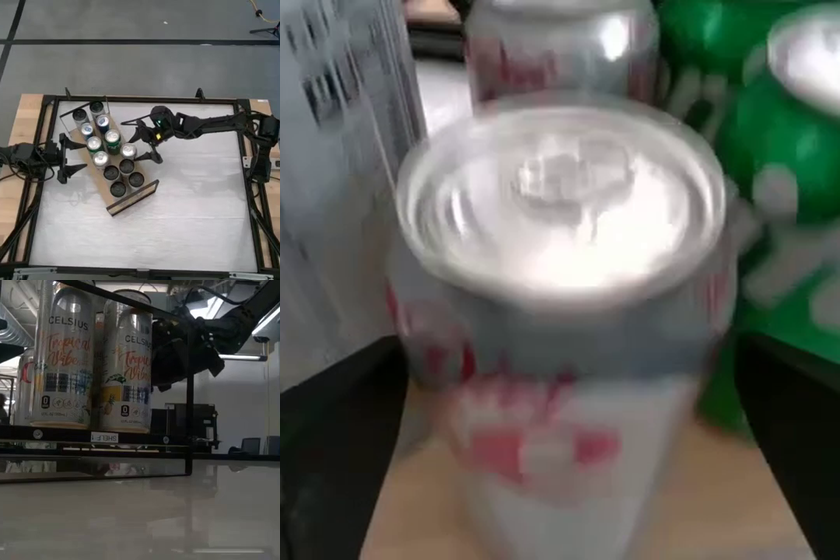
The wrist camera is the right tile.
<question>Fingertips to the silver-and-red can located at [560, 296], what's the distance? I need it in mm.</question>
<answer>40 millimetres</answer>
